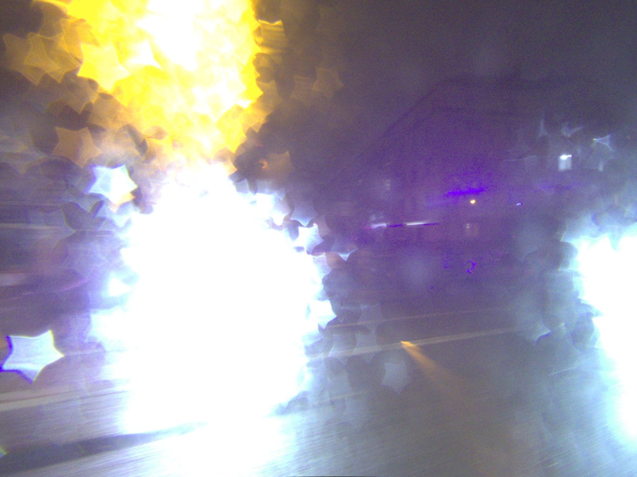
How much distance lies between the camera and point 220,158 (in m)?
26.3

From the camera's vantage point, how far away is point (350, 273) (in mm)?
18071

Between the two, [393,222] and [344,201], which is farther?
[393,222]

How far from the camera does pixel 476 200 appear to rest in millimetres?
35925

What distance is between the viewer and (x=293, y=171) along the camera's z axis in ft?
83.5

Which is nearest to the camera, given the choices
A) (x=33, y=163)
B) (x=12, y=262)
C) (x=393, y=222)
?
(x=12, y=262)

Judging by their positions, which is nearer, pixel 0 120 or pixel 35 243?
pixel 35 243

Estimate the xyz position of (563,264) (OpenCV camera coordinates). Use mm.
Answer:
(11706, 1208, 18168)

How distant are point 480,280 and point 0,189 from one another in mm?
16454

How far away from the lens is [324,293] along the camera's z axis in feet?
42.3

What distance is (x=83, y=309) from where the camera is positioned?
1009 cm

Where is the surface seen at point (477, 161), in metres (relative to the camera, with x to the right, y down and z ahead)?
(14.94, -6.96, 36.04)

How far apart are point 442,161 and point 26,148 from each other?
31542 millimetres

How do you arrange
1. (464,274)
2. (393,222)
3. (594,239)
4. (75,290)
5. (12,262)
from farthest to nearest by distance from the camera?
(393,222) > (594,239) > (464,274) > (75,290) > (12,262)

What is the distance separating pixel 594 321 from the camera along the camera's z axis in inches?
281

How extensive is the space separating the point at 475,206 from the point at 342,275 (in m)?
22.5

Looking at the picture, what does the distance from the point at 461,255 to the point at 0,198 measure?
15.4 m

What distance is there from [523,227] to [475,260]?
11048 millimetres

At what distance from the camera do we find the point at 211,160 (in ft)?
86.5

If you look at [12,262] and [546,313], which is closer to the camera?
[546,313]

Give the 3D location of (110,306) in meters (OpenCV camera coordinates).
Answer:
(-5.30, 1.68, 10.29)

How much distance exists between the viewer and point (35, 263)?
1012 cm

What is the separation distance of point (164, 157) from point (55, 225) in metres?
16.0
